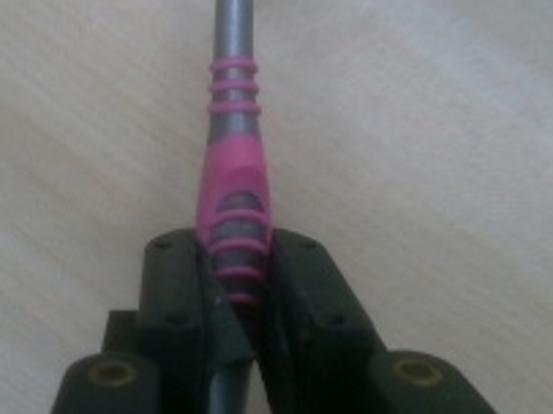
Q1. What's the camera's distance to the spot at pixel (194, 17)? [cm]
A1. About 12.2 cm.

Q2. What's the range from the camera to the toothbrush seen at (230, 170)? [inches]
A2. About 3.6 in.

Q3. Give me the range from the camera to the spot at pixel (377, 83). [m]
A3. About 0.126 m.

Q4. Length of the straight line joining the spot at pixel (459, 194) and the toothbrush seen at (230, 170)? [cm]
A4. About 5.8 cm.

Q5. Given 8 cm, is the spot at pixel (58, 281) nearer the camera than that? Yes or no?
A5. No.

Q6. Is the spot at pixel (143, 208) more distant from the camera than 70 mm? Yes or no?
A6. Yes.

